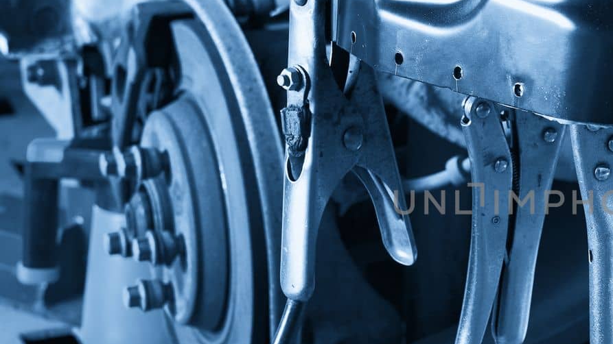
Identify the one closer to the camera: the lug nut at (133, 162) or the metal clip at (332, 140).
The metal clip.

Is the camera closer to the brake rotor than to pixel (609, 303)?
Nope.

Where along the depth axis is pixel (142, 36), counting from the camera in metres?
Approx. 1.49m.

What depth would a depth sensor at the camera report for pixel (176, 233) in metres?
Approx. 1.46m.

